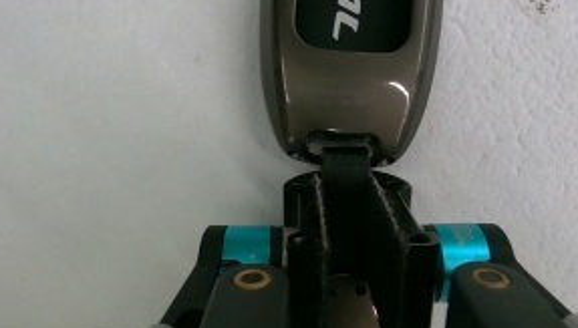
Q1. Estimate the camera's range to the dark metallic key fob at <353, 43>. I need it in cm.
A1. 8.9

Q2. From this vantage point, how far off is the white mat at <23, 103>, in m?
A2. 0.114

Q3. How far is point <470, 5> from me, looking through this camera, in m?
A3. 0.115

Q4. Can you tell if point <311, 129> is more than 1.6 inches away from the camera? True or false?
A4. True

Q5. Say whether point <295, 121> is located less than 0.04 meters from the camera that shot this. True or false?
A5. False

